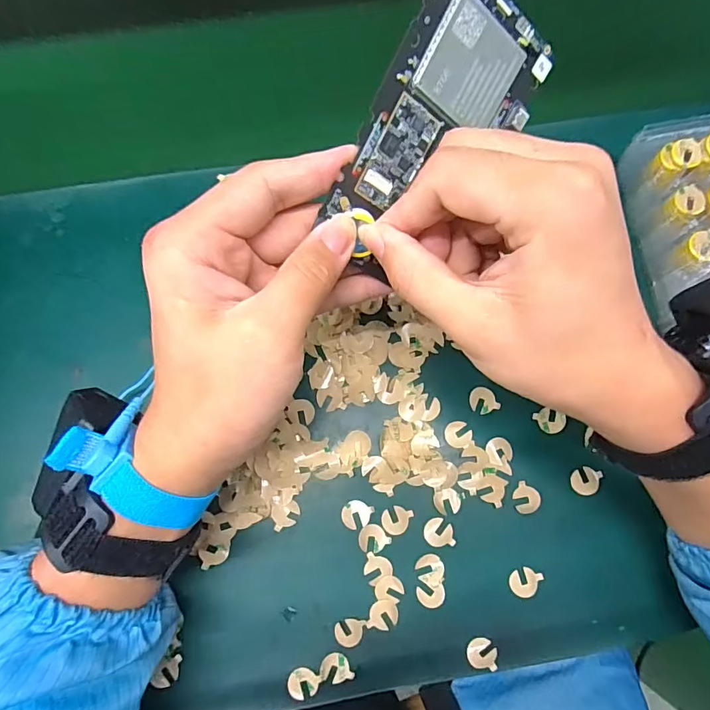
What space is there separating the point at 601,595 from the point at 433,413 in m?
0.15

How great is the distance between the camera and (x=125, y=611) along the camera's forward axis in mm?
209

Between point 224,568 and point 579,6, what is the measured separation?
0.68 m

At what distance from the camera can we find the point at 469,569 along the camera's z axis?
0.27 meters

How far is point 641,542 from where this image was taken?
0.866 feet

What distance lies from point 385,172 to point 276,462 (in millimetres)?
175

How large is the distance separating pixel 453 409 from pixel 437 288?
0.12 meters

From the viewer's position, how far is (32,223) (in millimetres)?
333

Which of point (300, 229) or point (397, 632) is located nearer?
point (300, 229)

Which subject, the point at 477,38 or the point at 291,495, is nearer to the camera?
the point at 477,38

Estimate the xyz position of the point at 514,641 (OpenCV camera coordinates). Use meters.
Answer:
(0.097, 0.175, 0.252)

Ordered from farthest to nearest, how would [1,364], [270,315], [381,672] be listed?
[1,364] → [381,672] → [270,315]

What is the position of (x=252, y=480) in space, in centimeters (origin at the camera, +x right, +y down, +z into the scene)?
(-6.4, 8.1, 27.9)

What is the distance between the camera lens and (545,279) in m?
0.16

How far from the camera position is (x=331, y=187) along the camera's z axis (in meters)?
0.21

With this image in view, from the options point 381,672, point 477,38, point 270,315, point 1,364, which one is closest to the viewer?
point 270,315

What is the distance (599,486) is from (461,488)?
8.8 cm

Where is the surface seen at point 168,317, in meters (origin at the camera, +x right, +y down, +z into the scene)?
(-0.073, -0.013, 0.185)

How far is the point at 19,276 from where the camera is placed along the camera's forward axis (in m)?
0.32

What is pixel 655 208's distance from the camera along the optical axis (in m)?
0.30

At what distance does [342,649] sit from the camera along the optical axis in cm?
25.4

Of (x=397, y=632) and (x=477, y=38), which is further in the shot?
(x=397, y=632)

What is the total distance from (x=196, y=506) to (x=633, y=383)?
0.21 metres
